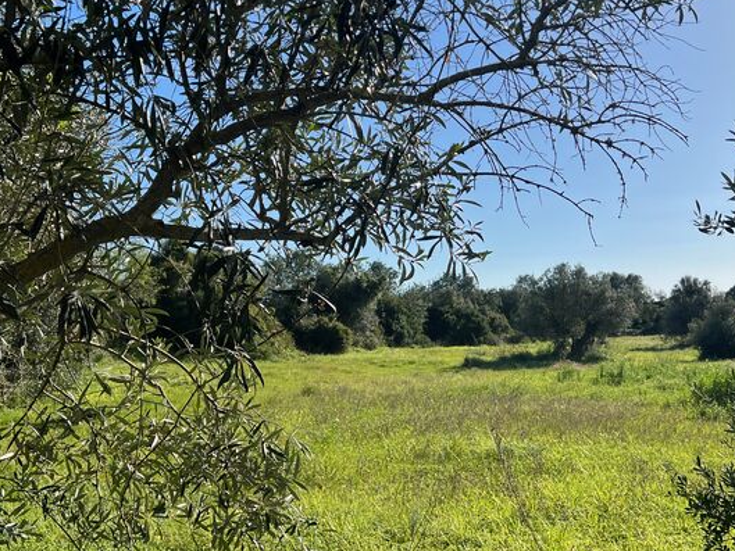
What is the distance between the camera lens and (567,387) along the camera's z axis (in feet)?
63.3

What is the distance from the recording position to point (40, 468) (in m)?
2.71

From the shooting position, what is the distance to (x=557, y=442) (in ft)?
36.5

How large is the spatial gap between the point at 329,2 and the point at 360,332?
37.5 metres

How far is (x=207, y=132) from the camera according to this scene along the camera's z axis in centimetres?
186

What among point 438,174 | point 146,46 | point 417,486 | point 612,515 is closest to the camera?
point 146,46

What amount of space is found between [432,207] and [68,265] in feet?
3.70

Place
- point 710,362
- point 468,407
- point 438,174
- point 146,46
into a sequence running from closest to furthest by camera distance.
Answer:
point 146,46, point 438,174, point 468,407, point 710,362

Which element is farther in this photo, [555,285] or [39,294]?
[555,285]

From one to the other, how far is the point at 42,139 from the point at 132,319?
63 cm

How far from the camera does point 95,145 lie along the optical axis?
2.72 metres

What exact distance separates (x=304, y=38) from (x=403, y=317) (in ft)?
127

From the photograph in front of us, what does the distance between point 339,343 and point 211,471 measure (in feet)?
117

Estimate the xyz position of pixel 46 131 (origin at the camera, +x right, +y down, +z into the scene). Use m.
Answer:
(-1.07, -0.48, 2.37)

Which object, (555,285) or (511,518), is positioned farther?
(555,285)

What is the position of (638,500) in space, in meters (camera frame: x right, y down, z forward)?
(3.03, 2.51, 7.70)

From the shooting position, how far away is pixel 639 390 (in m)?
17.6

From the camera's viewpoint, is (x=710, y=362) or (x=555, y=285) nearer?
(x=710, y=362)

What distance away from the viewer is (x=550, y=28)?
2140 millimetres

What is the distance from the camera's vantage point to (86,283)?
245cm

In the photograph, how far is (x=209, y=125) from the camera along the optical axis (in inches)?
72.1

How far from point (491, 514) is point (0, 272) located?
6650mm

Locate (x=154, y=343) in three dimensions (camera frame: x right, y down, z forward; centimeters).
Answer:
(-71, 23, 237)
